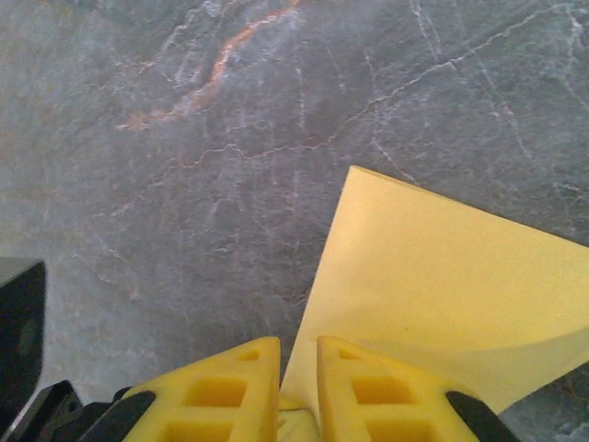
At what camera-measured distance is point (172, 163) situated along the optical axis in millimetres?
185

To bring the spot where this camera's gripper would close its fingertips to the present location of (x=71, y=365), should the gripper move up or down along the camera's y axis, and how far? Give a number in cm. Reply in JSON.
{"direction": "down", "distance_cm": 8.2}

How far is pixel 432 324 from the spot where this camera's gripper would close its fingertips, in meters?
0.039

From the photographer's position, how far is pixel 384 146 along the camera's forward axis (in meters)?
0.113

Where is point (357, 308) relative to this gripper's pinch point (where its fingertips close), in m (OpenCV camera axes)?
(0.019, -0.005, 0.025)

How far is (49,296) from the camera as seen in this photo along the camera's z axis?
310 millimetres

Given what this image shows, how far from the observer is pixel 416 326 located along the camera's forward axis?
0.106 metres

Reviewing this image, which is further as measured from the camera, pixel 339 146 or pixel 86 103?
pixel 86 103

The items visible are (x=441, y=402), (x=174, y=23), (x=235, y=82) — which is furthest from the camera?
(x=174, y=23)

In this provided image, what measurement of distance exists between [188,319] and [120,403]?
0.411ft

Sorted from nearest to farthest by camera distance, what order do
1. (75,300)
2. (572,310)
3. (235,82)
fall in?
(572,310) → (235,82) → (75,300)

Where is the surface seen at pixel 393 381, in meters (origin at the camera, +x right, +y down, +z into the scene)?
(0.019, 0.032, 0.070)

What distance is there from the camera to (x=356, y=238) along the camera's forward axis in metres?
0.118

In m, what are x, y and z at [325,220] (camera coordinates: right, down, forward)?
(0.010, 0.001, 0.128)

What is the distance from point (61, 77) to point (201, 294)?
0.733 feet

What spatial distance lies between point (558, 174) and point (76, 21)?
1.007ft

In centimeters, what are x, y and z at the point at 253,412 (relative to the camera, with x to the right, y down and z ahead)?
(-0.7, 3.2, 5.8)

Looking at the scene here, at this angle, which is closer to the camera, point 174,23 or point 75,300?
point 174,23

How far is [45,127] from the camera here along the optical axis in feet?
0.987

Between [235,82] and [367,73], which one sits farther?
[235,82]

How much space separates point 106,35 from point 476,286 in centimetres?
25.3

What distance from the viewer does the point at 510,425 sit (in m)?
0.094

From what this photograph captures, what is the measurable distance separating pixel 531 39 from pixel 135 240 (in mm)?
205

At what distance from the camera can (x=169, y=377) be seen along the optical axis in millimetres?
69

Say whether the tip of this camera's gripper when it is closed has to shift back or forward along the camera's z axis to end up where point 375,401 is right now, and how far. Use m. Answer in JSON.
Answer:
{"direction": "back", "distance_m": 0.021}

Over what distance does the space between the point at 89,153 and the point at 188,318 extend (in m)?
0.146

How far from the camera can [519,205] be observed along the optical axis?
0.297 feet
